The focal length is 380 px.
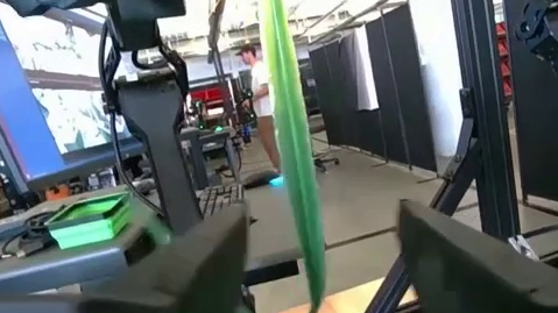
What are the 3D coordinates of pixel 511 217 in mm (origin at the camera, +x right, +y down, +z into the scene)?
(279, 72, 440)

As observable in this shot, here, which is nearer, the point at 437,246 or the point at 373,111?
the point at 437,246

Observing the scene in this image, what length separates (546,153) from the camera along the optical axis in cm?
239.5

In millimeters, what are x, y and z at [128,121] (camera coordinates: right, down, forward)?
(-169, -40, 430)

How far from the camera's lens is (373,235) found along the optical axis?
2.67 meters

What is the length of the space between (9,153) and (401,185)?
339.0 centimetres

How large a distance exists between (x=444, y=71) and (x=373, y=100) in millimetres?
938

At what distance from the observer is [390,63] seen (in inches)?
152.13

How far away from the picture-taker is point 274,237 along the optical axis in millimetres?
725

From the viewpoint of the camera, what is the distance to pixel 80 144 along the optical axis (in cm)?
76.5

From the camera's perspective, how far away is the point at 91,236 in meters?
0.65

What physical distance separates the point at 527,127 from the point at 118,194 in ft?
8.90

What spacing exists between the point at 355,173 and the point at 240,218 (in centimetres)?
429.7

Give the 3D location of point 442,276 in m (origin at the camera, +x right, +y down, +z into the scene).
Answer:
(0.036, 0.026, 0.081)

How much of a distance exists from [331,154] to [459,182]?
491.0cm

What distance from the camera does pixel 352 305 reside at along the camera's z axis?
0.55 m

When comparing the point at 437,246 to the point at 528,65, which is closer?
the point at 437,246

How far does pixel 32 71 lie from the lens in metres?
0.70

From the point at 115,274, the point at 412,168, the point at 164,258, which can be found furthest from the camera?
the point at 412,168

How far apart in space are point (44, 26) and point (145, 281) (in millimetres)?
915

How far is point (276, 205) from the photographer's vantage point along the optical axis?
2.998 ft

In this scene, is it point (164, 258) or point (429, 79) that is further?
point (429, 79)

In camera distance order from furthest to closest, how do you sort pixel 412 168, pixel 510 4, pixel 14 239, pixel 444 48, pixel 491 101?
pixel 412 168 > pixel 444 48 > pixel 510 4 > pixel 14 239 > pixel 491 101
